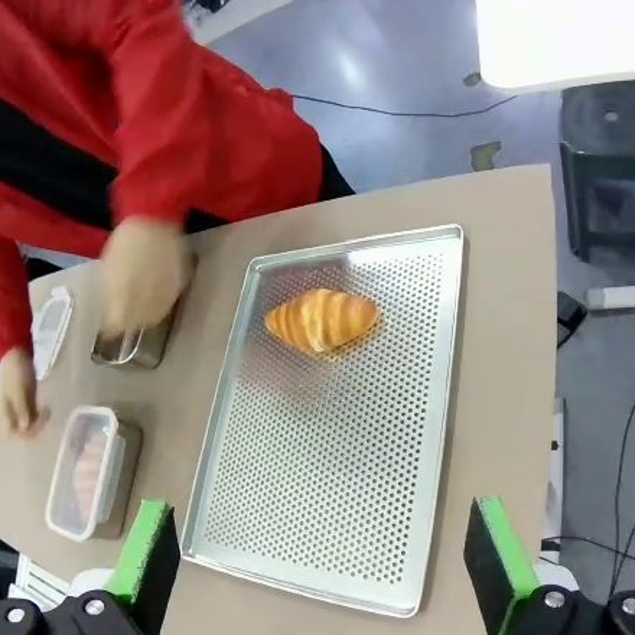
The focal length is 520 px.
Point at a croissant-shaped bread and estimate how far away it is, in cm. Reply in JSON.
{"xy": [319, 321], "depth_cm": 56.3}
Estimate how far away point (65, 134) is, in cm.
60.6
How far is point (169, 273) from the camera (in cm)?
55.0
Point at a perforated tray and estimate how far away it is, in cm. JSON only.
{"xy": [316, 482], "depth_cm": 53.9}
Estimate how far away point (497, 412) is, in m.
0.467
